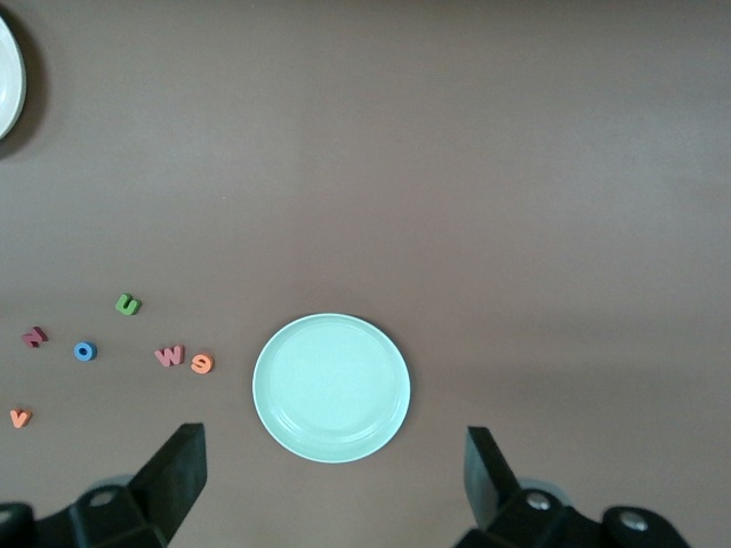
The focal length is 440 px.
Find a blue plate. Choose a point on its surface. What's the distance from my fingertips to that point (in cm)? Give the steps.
Where the fingertips would meet: pixel (339, 436), depth ≈ 16.4 cm
Blue plate: pixel (331, 376), depth ≈ 57.0 cm
Ahead = object depth − fingertip depth = 57.0 − 16.4 = 40.6 cm
Right of the fingertips ≈ -3.6 cm
Down from the fingertips ≈ 7.0 cm
Distance = √(ahead² + right² + down²) = √(40.6² + (-3.6)² + 7.0²) = 41.4 cm
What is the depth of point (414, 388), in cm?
57.2
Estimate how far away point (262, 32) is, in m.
0.520
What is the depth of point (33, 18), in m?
0.531
